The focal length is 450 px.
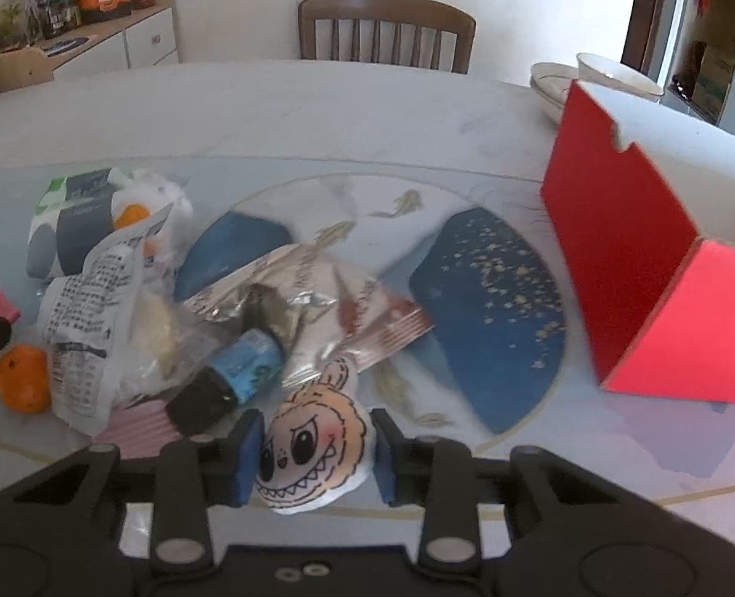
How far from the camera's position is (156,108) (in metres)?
0.46

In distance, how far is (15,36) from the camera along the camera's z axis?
0.66 m

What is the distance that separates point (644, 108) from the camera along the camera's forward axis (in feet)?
0.98

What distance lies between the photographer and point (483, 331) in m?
0.26

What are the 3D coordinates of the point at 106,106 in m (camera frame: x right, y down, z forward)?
(-0.320, -0.247, 0.476)

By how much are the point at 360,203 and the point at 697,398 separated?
26.9cm

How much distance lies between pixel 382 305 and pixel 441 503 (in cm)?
16.3

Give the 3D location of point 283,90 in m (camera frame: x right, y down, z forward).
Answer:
(-0.093, -0.242, 0.492)

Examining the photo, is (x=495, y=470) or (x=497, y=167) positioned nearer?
(x=495, y=470)

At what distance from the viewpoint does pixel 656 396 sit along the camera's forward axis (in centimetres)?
22.8

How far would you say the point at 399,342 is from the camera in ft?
0.76

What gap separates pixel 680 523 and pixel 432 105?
1.632ft

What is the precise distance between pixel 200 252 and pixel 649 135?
361 millimetres

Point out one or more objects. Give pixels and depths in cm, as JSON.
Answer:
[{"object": "open red cardboard box", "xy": [629, 273], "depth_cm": 21.5}, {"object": "flat cartoon-monster plush charm", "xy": [312, 455], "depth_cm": 11.5}]

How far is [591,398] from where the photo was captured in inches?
8.98

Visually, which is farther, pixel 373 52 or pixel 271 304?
pixel 373 52

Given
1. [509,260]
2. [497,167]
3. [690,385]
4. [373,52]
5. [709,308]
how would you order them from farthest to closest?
1. [373,52]
2. [497,167]
3. [509,260]
4. [690,385]
5. [709,308]

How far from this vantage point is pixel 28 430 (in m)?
0.18
